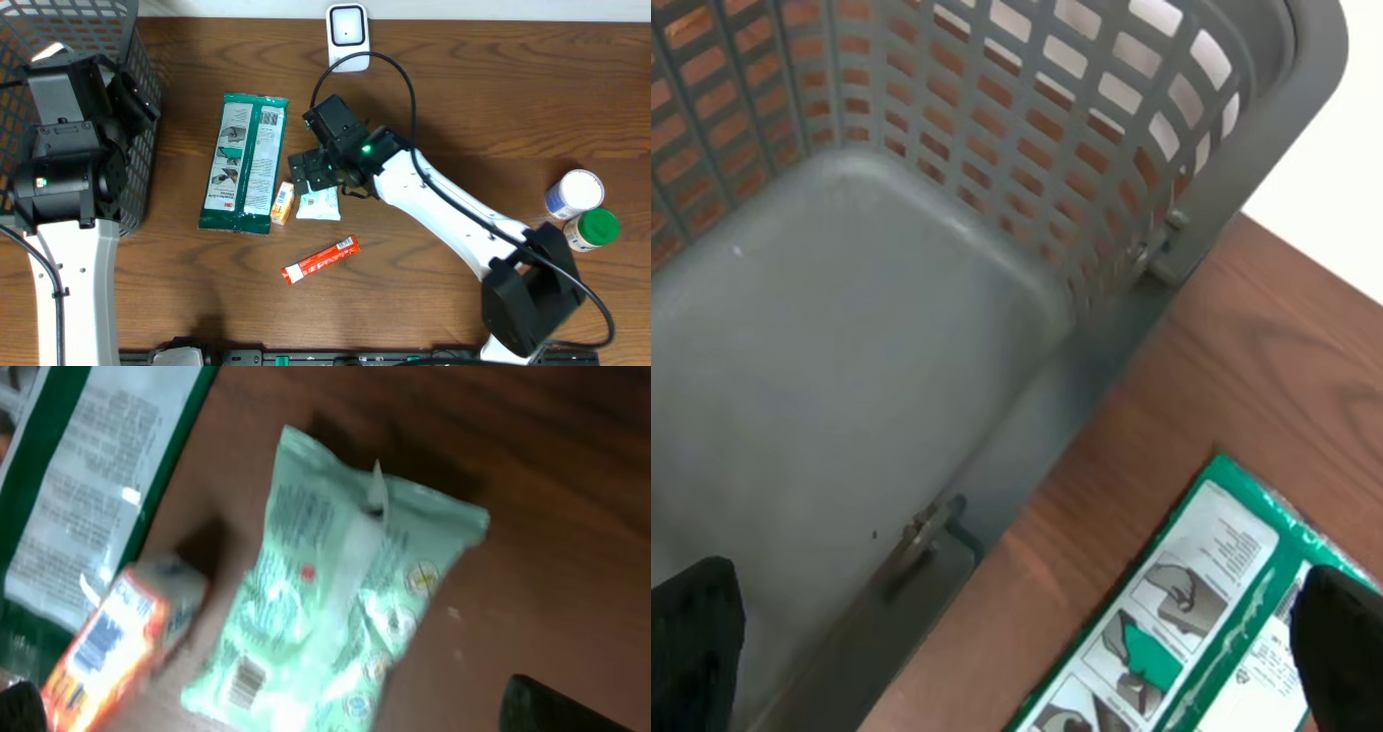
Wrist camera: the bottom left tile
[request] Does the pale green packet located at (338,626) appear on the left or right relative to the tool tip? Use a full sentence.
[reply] Relative to my fingers, the pale green packet located at (338,626) is on my right.
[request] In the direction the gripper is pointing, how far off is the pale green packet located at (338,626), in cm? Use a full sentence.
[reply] In the pointing direction, the distance still to close between the jaws and the pale green packet located at (338,626) is 7.5 centimetres.
